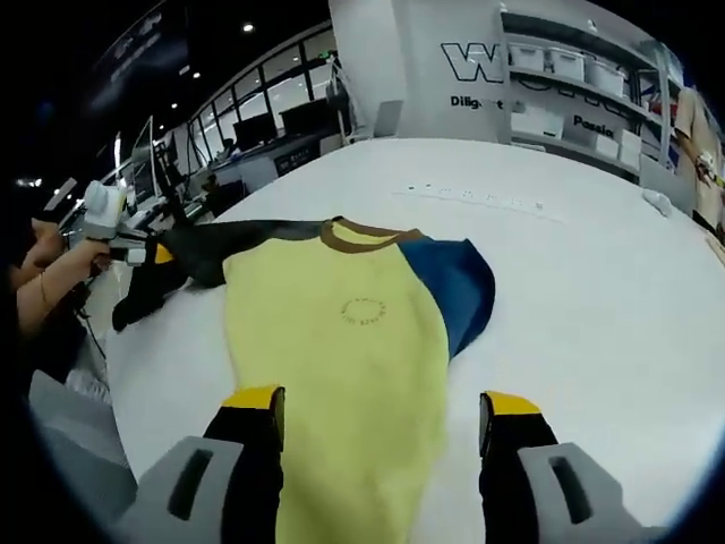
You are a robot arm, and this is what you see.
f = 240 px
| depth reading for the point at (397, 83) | 168.4 cm |
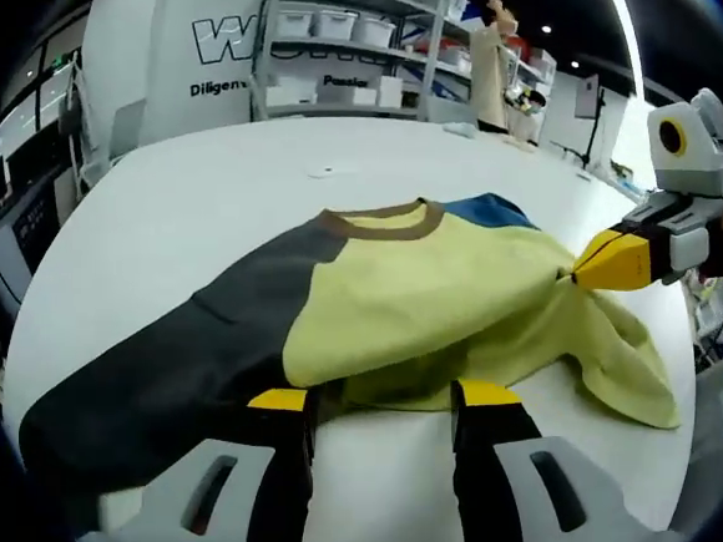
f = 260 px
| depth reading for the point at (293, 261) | 19.4 cm |
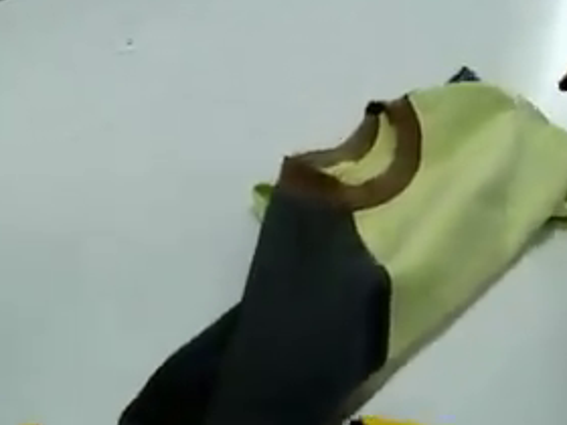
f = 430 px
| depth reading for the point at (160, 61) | 43.0 cm |
